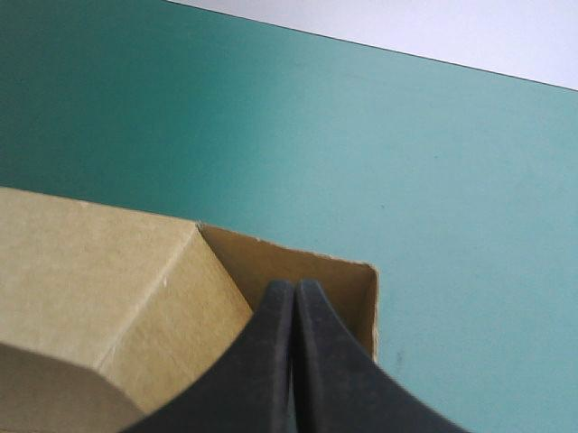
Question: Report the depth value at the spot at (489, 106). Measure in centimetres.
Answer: 52.7 centimetres

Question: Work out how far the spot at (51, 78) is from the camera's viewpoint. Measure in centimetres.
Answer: 52.8 centimetres

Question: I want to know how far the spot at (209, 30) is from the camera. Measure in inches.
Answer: 22.4 inches

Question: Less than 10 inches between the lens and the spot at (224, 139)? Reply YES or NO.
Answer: NO

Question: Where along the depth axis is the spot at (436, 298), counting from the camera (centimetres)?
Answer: 43.2 centimetres

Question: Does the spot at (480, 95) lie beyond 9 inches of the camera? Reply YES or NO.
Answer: YES

